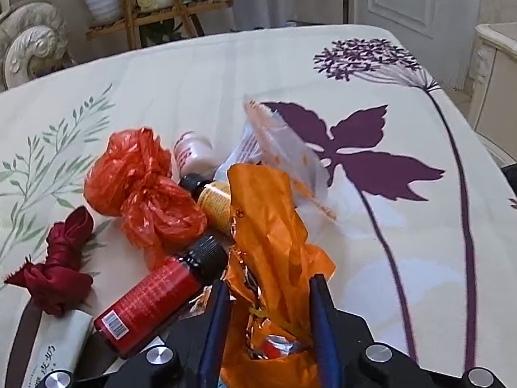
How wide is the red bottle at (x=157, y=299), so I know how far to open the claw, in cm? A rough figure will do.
2 cm
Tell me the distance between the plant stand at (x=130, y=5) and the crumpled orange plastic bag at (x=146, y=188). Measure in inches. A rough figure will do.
47 in
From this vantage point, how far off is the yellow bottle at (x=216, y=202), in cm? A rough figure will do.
18 cm
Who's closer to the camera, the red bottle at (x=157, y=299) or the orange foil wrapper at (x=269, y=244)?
the orange foil wrapper
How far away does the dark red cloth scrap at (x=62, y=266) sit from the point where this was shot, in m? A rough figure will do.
0.16 m
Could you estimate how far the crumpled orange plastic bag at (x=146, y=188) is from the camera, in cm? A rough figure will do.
17 cm
